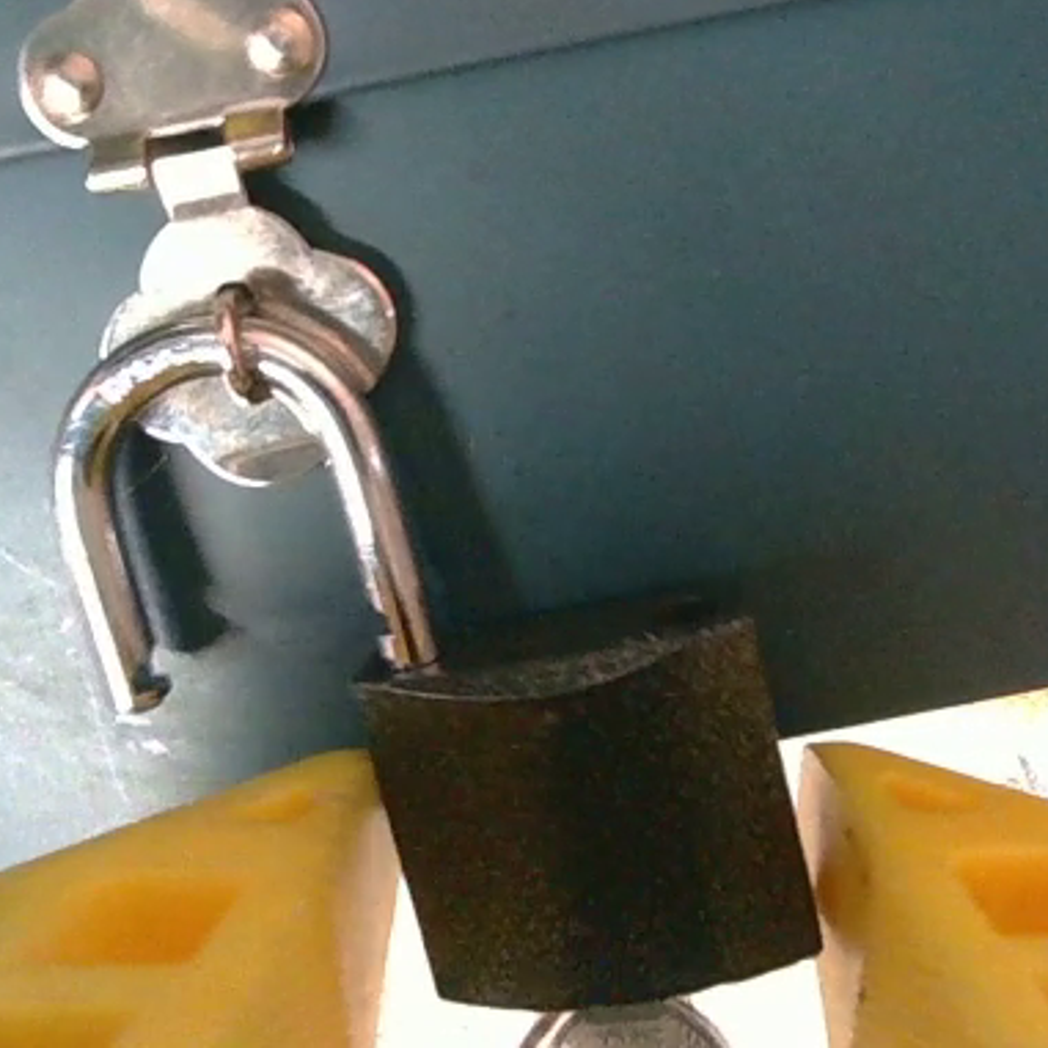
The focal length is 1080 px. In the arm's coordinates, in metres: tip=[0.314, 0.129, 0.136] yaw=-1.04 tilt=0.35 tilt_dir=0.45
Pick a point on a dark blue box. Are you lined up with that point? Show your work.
Dark blue box: pixel (799, 224)
Spot straight below the gripper: (599, 796)
Offset right in the image ≈ 0.017 m
Offset up in the image ≈ 0.048 m
Image right, in the arm's axes = (cos(yaw), sin(yaw)) = (cos(-1.04), sin(-1.04)) = (0.506, -0.862)
Image up, in the arm's axes = (-sin(yaw), cos(yaw)) = (0.862, 0.506)
Move = offset right × image right + offset up × image up = 0.017 × (0.506, -0.862) + 0.048 × (0.862, 0.506) = (0.050, 0.010) m
Goal = tip + move = (0.314, 0.129) + (0.050, 0.010) = (0.364, 0.139) m
Distance to move = √(0.050² + 0.010²) = 0.051 m
Lined up (within 0.02 m)? 0.051 ≥ 0.02, so no
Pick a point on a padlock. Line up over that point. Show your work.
Padlock: pixel (565, 812)
Spot straight below the gripper: (599, 796)
Offset right in the image ≈ -0.002 m
Offset up in the image ≈ 0.006 m
Image right, in the arm's axes = (cos(yaw), sin(yaw)) = (cos(-1.04), sin(-1.04)) = (0.506, -0.862)
Image up, in the arm's axes = (-sin(yaw), cos(yaw)) = (0.862, 0.506)
Move = offset right × image right + offset up × image up = -0.002 × (0.506, -0.862) + 0.006 × (0.862, 0.506) = (0.004, 0.005) m
Goal = tip + move = (0.314, 0.129) + (0.004, 0.005) = (0.318, 0.134) m
Distance to move = √(0.004² + 0.005²) = 0.006 m
Lined up before the move (within 0.02 m)? 0.006 < 0.02, so yes
